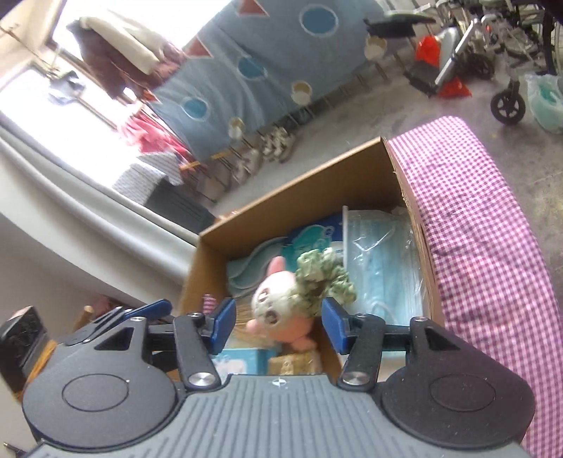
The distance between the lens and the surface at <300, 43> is one thousand one hundred eighty millimetres.
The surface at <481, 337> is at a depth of two hundred three millimetres.
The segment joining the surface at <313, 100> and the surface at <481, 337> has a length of one thousand six hundred nineteen millimetres.
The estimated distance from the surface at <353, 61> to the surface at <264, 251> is one thousand three hundred seventy-two millimetres.
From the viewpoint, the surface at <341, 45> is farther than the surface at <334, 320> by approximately one thousand forty-one millimetres.
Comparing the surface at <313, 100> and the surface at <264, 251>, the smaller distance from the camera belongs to the surface at <264, 251>.
